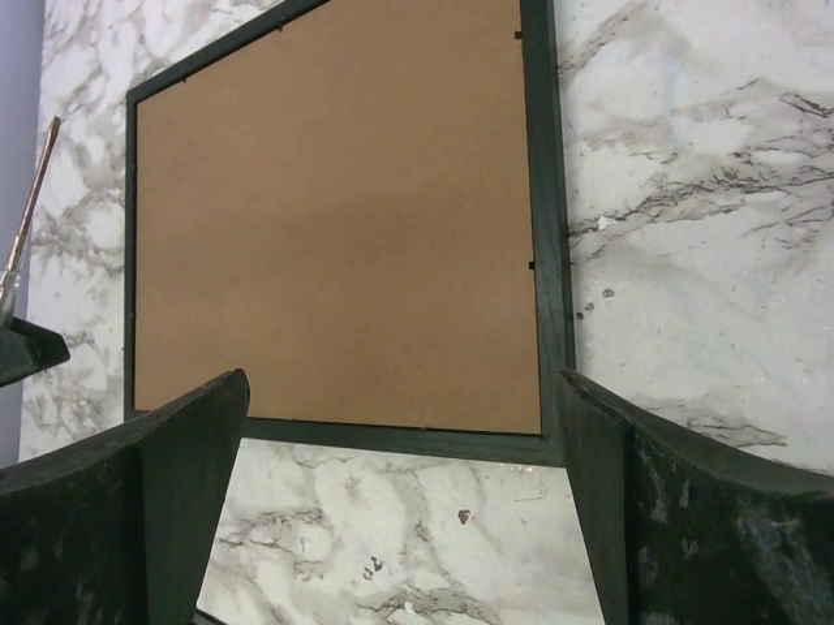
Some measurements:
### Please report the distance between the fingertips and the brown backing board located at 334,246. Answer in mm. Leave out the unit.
226

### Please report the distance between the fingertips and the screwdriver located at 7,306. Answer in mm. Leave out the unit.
174

